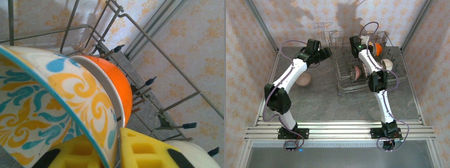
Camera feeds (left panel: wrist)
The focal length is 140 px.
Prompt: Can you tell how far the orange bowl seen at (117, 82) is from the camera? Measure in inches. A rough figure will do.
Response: 6 inches

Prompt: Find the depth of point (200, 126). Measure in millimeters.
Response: 414 millimeters

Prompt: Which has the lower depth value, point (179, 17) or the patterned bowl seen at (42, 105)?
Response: The patterned bowl seen at (42, 105)

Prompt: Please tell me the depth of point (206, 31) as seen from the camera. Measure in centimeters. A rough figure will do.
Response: 34 centimeters

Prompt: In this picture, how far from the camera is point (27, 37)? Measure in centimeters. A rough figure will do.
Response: 21 centimeters

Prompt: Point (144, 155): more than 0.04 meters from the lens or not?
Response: Yep

